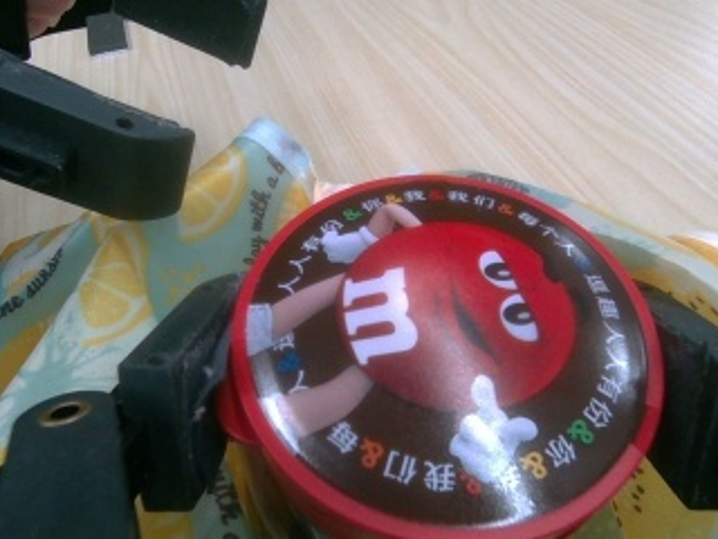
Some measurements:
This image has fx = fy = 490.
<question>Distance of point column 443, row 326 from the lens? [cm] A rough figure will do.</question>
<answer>Somewhere near 6cm.</answer>
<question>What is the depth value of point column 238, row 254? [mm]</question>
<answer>Roughly 118mm.</answer>
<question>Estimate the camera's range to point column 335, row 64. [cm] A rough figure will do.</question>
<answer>About 26cm.</answer>
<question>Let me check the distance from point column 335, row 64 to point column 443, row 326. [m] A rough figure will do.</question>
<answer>approx 0.22m</answer>
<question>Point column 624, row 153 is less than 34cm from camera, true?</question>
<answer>Yep.</answer>
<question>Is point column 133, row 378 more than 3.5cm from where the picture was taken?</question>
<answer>Yep.</answer>
